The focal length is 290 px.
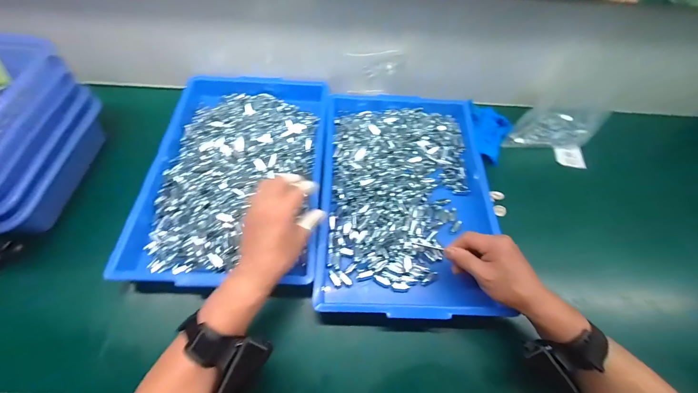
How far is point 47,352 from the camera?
487 millimetres

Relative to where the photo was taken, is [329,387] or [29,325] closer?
[329,387]

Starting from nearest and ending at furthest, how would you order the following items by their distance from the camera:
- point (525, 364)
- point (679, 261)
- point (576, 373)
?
point (576, 373)
point (525, 364)
point (679, 261)

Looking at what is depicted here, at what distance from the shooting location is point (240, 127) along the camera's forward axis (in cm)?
55.6

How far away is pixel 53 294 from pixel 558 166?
3.195 feet

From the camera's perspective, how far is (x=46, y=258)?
19.40 inches

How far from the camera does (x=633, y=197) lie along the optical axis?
0.789 m

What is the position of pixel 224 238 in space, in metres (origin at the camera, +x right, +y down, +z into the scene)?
(-0.187, 0.063, 0.443)

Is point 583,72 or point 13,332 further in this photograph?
point 583,72

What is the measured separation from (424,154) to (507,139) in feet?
0.618

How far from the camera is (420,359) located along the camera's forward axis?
42.7cm

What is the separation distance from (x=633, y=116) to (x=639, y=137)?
52mm

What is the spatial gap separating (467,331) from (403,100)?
0.442m

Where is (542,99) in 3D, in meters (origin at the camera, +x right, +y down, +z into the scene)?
(0.689, -0.345, 1.047)

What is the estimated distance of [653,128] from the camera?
0.666m

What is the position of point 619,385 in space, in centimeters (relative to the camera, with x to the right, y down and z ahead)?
(30.5, 21.2, 33.2)

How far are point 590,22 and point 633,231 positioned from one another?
0.599m

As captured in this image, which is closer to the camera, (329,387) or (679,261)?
(329,387)

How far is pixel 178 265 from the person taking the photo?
449mm

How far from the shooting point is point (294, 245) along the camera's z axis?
0.376m

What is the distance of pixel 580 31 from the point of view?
2.719 ft

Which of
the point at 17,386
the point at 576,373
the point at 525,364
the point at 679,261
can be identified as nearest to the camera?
the point at 576,373

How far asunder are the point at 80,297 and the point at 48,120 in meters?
0.315
